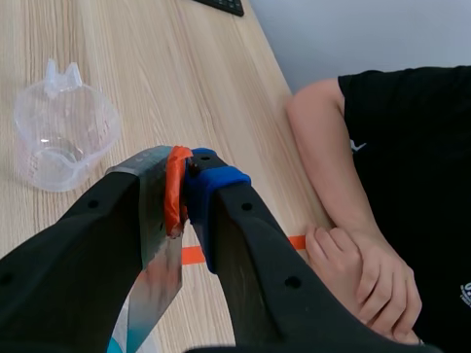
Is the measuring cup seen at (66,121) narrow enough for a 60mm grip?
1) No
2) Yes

1)

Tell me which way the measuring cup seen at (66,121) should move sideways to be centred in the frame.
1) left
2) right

2)

